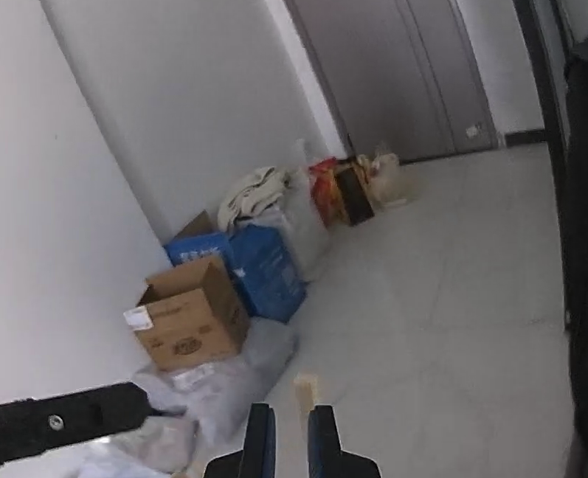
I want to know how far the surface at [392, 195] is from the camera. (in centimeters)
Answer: 198.0 cm
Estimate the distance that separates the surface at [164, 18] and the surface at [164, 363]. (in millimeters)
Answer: 1263 mm
